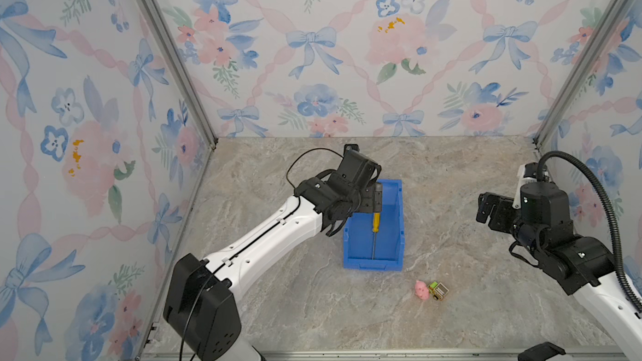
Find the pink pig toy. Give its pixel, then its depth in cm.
(421, 289), 86.1 cm
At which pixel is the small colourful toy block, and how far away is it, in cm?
(438, 291), 85.2 cm
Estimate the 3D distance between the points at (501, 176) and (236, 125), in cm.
92.3
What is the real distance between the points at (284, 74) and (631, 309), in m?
0.976
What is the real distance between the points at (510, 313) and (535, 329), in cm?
6.3
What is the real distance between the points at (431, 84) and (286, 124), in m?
0.512
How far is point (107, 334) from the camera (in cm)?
74.4
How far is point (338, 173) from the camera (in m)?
0.624
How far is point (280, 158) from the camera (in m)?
1.171
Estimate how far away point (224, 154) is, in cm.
119.5
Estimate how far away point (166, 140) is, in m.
0.990
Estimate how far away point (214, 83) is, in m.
1.079
